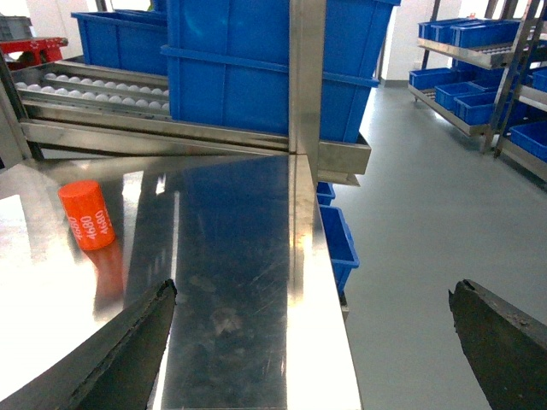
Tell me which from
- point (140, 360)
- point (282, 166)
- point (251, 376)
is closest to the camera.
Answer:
point (140, 360)

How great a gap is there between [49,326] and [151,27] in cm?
106.6

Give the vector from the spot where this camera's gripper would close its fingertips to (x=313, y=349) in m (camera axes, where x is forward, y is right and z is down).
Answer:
(0.219, 0.021, 0.107)

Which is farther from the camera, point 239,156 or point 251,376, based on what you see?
point 239,156

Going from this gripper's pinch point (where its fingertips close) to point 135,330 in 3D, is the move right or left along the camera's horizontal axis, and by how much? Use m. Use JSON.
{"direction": "left", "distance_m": 0.043}

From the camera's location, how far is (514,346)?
7.4 cm

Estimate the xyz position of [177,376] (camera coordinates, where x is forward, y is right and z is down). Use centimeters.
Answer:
(29.8, -9.1, 14.4)

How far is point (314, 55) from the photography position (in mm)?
646

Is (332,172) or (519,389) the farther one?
(332,172)

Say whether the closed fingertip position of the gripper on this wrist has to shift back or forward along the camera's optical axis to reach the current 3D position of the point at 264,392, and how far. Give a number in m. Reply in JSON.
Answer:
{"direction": "forward", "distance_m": 0.183}

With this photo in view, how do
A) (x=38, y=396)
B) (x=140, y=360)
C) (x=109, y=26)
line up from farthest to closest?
(x=109, y=26), (x=140, y=360), (x=38, y=396)

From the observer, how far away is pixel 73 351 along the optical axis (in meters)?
0.071

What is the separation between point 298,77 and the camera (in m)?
0.664

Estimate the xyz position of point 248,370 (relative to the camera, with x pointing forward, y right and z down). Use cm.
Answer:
(30.3, -2.9, 14.1)

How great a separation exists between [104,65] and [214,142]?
0.683 metres

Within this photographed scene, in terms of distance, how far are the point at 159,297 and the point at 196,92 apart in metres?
0.767

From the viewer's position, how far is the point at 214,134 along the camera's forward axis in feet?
2.536

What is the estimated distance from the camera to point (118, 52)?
113.9 cm

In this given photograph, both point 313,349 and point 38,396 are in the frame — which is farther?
point 313,349

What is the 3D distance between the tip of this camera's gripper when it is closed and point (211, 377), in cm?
24.1

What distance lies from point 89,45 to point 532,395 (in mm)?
1389

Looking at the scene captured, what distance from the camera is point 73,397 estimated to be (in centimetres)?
6.2

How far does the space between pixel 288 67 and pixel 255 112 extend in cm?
12.8

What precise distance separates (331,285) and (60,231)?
39.6cm

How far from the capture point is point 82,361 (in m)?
0.069

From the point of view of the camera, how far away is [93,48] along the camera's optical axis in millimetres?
1128

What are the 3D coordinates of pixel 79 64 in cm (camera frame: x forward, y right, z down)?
(112.6, -67.4, -49.6)
